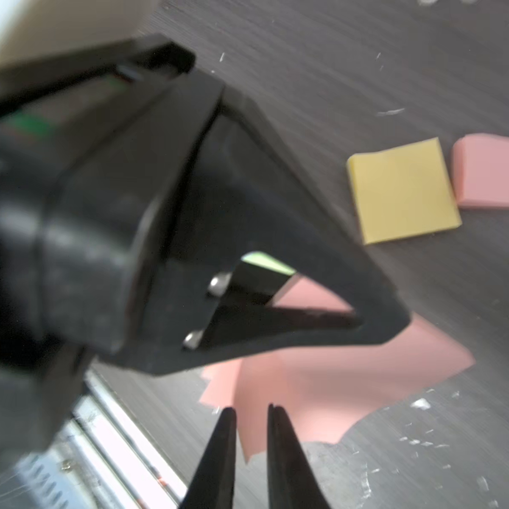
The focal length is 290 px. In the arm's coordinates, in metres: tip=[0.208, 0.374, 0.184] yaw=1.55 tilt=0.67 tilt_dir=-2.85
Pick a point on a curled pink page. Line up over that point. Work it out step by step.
Curled pink page: pixel (330, 384)
Where the gripper would land: (304, 351)
Offset right in the picture ≈ 0.024 m
Offset up in the picture ≈ 0.005 m (measured in the arm's xy plane; from this camera angle, the point appears below the landing spot)
Picture right, in the arm's axes = (cos(yaw), sin(yaw)) = (cos(1.55), sin(1.55)) = (0.021, 1.000)
Picture up, in the arm's axes = (-sin(yaw), cos(yaw)) = (-1.000, 0.021)
Move = offset right * picture right + offset up * picture up = 0.024 * (0.021, 1.000) + 0.005 * (-1.000, 0.021) = (-0.004, 0.024) m
New position = tip + move = (0.208, 0.374) + (-0.004, 0.024) = (0.204, 0.398) m
Distance to move = sqrt((-0.004)^2 + 0.024^2) = 0.024 m
Lined up before the move (within 0.02 m)? 0.024 >= 0.02, so no
